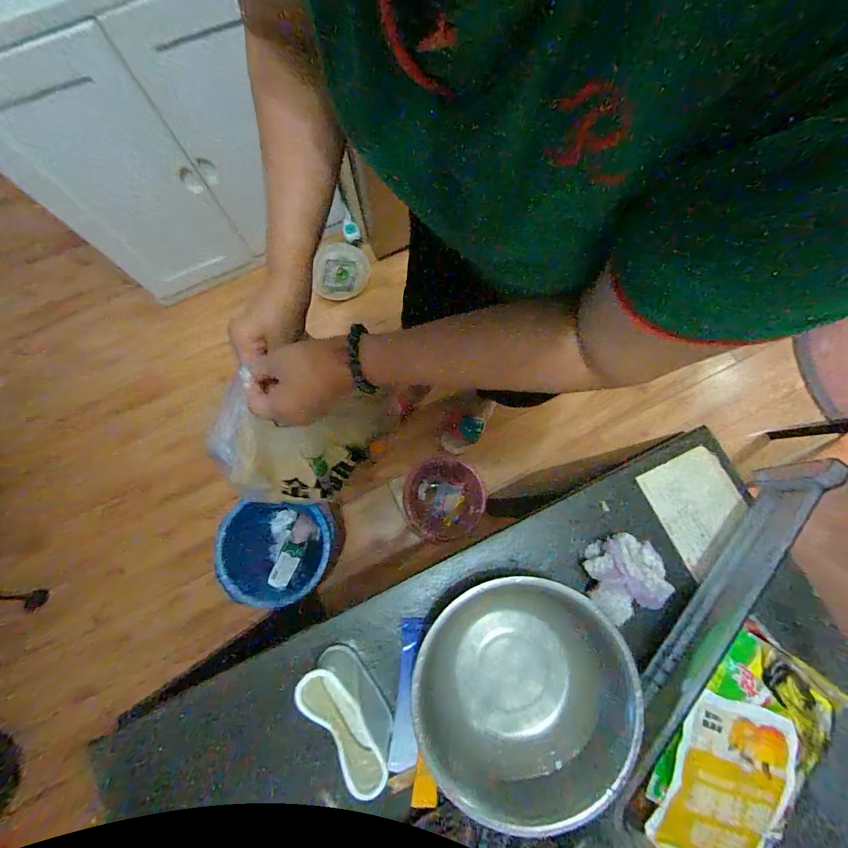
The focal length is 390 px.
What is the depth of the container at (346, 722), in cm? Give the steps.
Edges: (316, 664), (388, 780)
Physical size ≈ 13.6 cm
Size in the image = √((388 - 316)² + (780 - 664)²) = 137 px
Distance from the camera = focal length × physical size / size in the image = 390 × 13.6 / 137 = 38.7 cm
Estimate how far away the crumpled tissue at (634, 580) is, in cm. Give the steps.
Edges: (619, 532), (654, 611)
Physical size ≈ 9.7 cm
Size in the image = √((654 - 619)² + (611 - 532)²) = 86 px
Distance from the camera = focal length × physical size / size in the image = 390 × 9.7 / 86 = 44.0 cm
